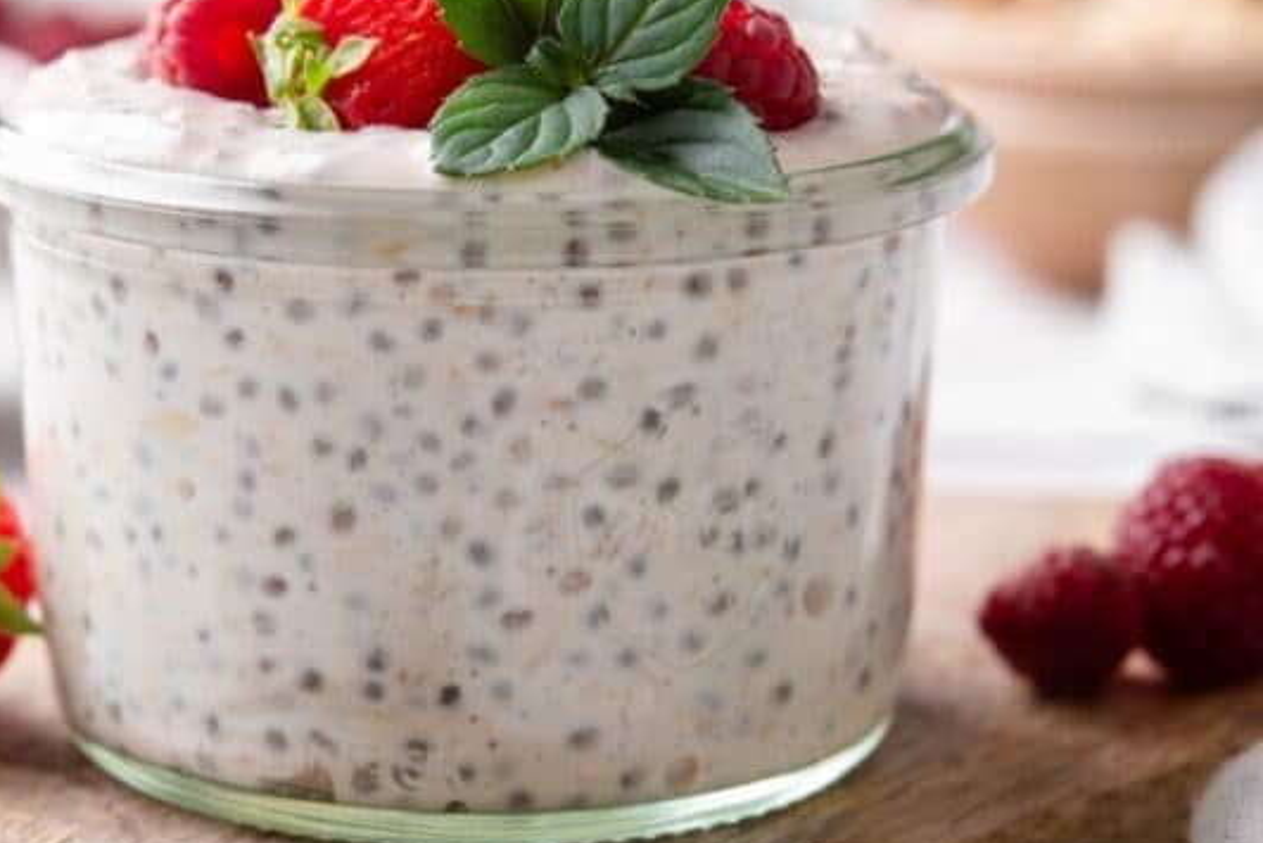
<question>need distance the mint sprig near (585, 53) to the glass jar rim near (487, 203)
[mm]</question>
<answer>approximately 16 mm</answer>
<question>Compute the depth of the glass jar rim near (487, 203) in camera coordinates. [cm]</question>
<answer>approximately 38.2 cm</answer>
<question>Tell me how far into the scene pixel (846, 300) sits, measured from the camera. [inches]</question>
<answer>approximately 15.8 in</answer>
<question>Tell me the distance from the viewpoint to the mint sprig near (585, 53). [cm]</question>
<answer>approximately 38.7 cm</answer>
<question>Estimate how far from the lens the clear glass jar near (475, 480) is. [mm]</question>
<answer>approximately 391 mm</answer>
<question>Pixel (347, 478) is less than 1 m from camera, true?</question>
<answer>yes</answer>
